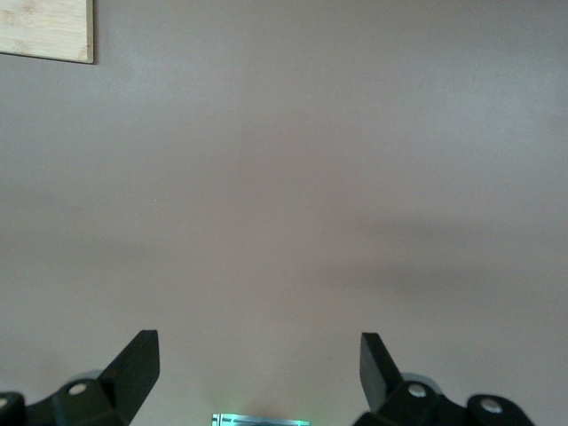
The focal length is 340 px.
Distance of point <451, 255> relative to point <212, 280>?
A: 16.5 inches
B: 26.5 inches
A

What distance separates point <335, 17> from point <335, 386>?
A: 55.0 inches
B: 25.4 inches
B

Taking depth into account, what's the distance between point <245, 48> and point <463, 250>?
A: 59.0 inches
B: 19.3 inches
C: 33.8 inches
B

